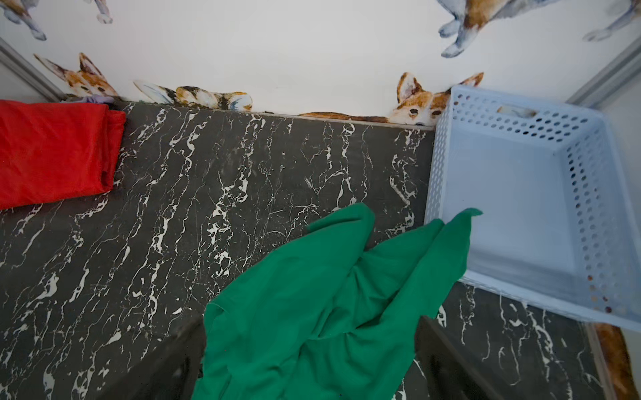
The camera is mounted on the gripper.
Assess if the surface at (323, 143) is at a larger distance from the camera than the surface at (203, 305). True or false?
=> True.
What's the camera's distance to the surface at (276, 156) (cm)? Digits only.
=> 48.3
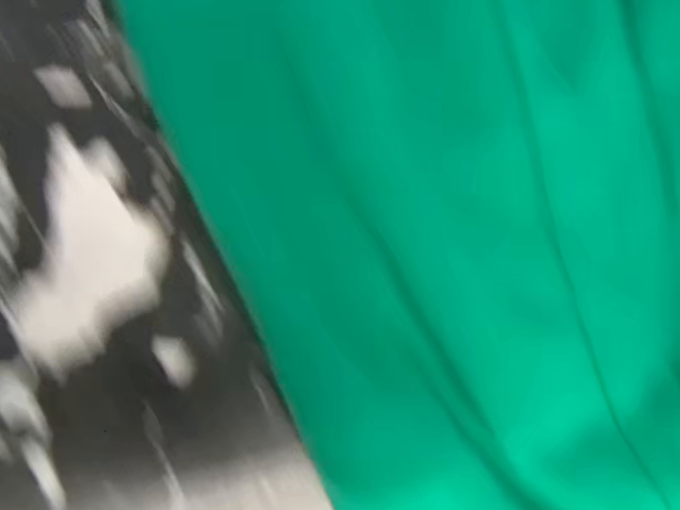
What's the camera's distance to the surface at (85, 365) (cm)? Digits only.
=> 15.1
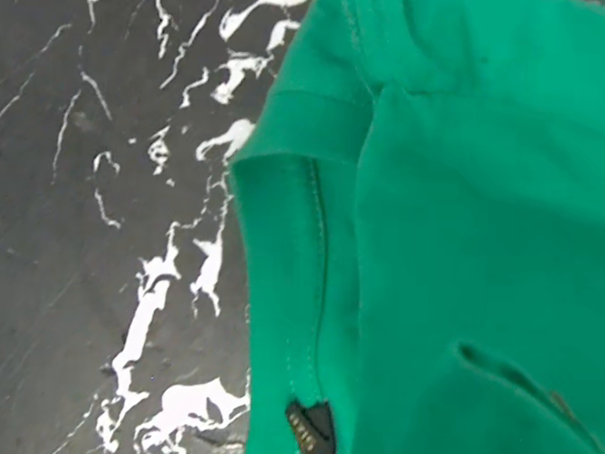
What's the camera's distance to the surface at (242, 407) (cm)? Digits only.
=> 19.8
